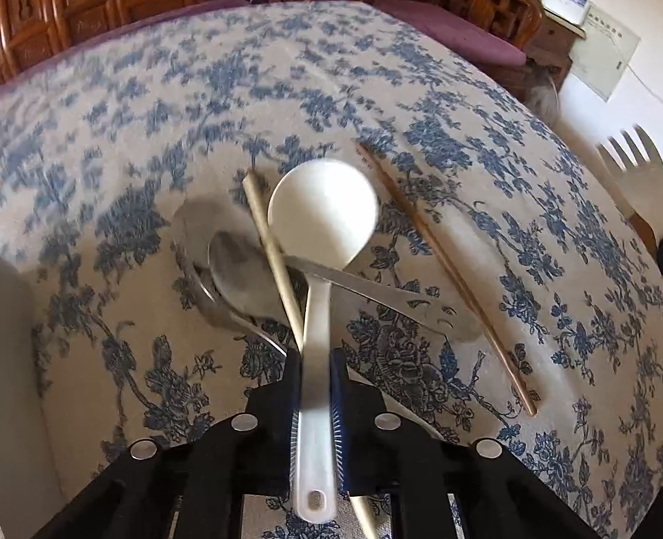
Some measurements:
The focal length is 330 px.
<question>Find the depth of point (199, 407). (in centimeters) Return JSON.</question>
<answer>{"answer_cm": 12.7}</answer>
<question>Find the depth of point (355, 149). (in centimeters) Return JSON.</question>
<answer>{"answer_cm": 22.4}</answer>
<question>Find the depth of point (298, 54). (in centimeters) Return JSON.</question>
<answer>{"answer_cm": 30.8}</answer>
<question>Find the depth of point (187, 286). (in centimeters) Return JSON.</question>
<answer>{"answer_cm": 15.6}</answer>
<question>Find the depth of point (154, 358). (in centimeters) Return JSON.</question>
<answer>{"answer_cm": 13.5}</answer>
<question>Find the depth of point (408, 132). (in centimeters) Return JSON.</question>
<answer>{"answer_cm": 24.5}</answer>
